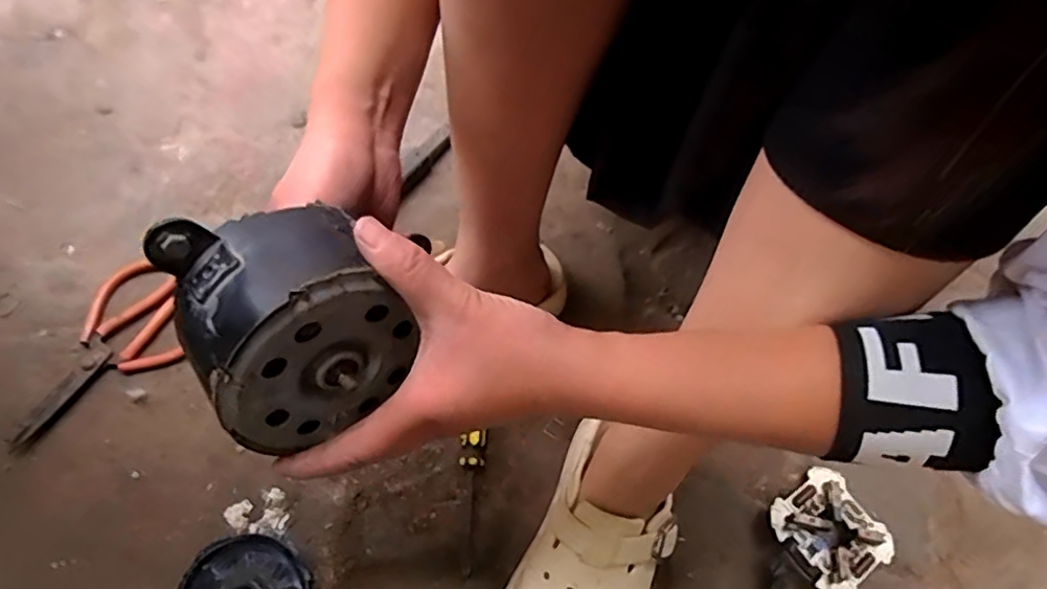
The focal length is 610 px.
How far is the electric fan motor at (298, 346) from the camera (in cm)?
29.5
